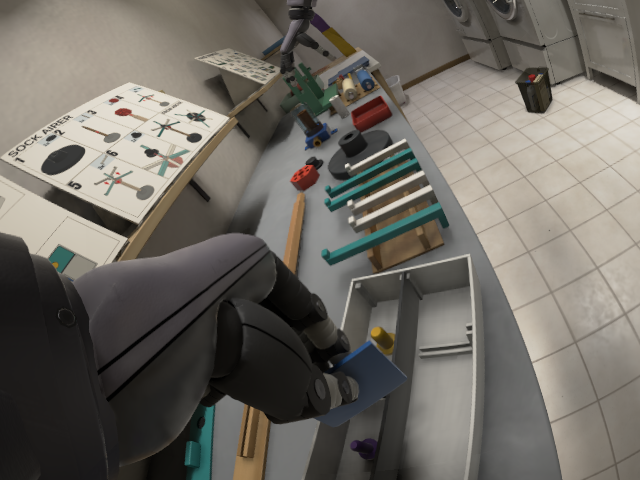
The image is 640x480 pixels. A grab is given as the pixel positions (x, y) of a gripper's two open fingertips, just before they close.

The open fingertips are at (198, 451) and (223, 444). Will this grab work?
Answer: No

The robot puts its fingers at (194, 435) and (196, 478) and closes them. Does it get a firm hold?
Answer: Yes

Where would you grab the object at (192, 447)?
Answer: [[192, 478], [198, 434]]

